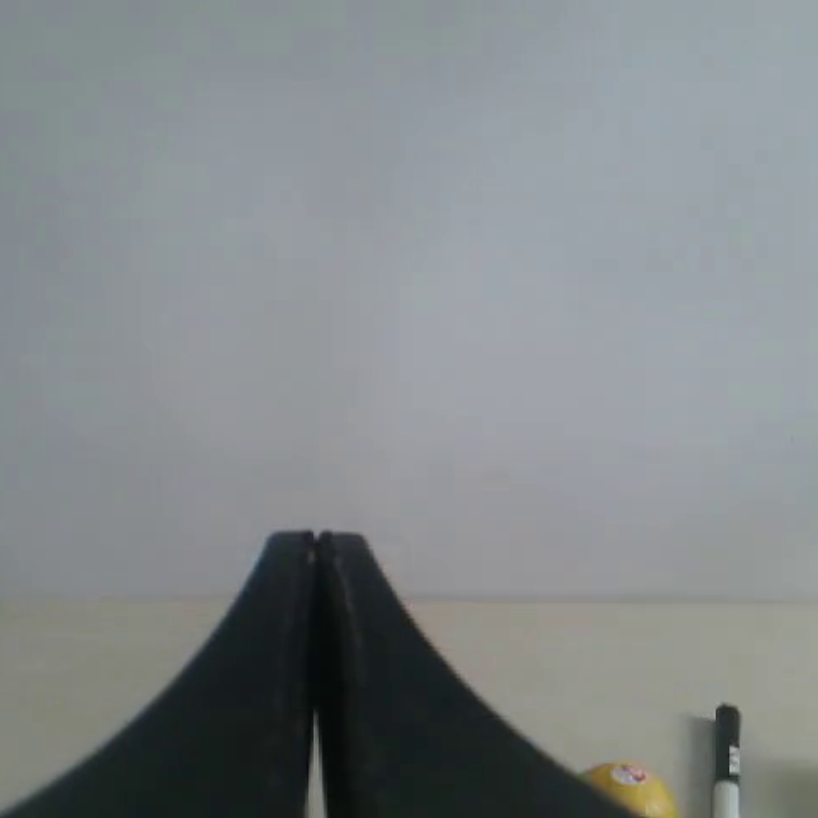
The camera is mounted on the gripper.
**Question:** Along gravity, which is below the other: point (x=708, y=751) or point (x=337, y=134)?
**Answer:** Point (x=708, y=751)

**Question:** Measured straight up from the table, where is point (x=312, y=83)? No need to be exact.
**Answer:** 43 cm

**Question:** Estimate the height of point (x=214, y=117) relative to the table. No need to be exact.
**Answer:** 41 cm

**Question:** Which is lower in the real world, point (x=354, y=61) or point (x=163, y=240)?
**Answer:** Point (x=163, y=240)

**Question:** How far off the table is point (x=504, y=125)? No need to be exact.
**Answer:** 40 cm

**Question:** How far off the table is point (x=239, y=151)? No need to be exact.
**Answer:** 38 cm

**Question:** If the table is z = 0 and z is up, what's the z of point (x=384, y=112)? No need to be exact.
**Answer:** 41 cm

